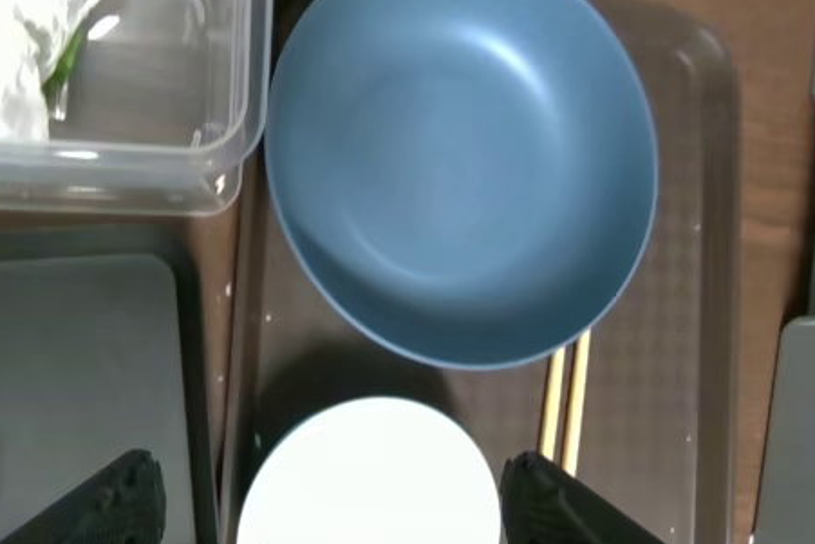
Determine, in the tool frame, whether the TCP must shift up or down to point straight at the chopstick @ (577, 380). down
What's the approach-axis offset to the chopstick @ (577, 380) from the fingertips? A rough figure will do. 20 cm
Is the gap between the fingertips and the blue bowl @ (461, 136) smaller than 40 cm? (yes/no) yes
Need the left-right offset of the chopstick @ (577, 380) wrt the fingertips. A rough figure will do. 14 cm to the right
